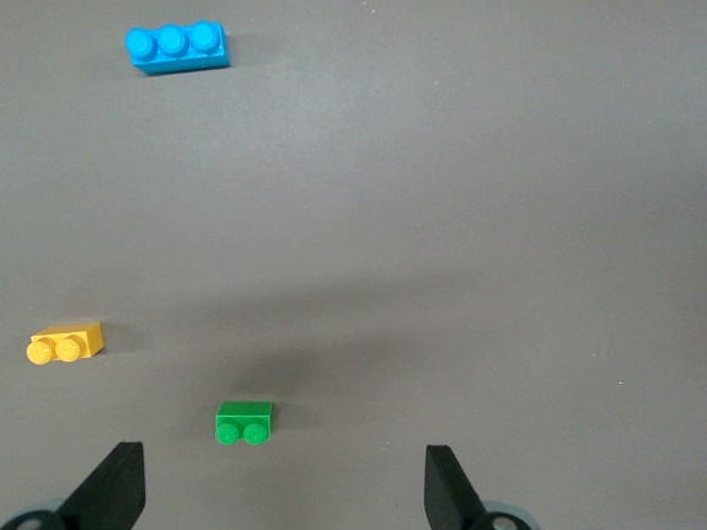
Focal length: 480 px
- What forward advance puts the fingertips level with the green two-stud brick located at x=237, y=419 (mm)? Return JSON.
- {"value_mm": 370}
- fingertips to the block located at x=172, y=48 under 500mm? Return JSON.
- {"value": true}
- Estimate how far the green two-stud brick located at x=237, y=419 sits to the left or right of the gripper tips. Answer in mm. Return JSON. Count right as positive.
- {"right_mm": -81}
